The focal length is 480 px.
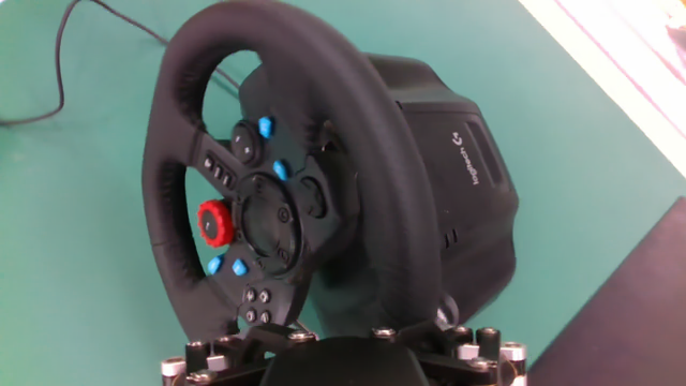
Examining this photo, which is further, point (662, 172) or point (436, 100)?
point (662, 172)

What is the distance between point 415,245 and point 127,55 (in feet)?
1.387

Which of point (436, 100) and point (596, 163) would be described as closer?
point (436, 100)

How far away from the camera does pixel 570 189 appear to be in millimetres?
483

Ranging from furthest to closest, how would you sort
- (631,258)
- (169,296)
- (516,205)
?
(631,258) > (516,205) > (169,296)

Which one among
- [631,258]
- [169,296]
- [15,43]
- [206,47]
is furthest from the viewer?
[15,43]

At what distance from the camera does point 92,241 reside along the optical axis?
48.2 centimetres

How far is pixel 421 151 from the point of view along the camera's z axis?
1.164 ft

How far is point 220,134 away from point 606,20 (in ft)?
1.364

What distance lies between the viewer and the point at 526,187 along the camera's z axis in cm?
48.4

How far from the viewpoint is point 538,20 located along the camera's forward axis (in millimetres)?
503

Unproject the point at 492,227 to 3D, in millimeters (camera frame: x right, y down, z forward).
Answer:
(117, 22, 390)

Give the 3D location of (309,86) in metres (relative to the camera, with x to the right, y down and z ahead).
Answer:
(-0.019, -0.057, 0.242)

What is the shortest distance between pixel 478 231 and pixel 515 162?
0.144 meters

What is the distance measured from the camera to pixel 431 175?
1.158ft

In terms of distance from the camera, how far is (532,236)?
47.8 cm

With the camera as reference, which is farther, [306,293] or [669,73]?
[669,73]

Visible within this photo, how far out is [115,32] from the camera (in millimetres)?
509

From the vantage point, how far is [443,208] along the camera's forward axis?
1.150 feet

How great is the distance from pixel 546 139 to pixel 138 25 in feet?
1.430

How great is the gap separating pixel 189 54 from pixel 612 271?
0.427 meters

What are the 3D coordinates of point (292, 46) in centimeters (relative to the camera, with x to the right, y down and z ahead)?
(-2.7, -7.5, 23.9)

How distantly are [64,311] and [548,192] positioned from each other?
490mm
